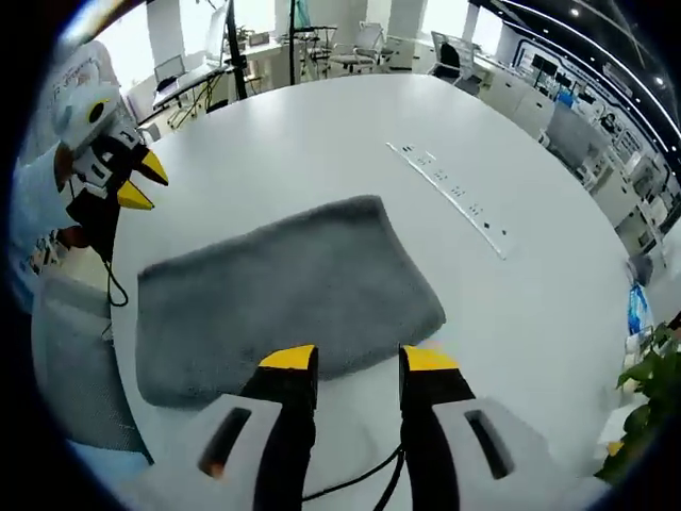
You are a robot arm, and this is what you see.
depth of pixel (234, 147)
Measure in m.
Looks like 0.373 metres.

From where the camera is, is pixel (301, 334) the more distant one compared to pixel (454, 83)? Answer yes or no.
No

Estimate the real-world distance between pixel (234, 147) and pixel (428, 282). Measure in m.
0.417 metres or so.

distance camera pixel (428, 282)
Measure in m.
0.234 metres or so.

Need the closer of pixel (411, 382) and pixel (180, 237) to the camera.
Pixel (411, 382) is closest.

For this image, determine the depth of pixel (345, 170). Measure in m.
0.333 metres or so.

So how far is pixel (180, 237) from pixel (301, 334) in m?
roughly 0.229 metres

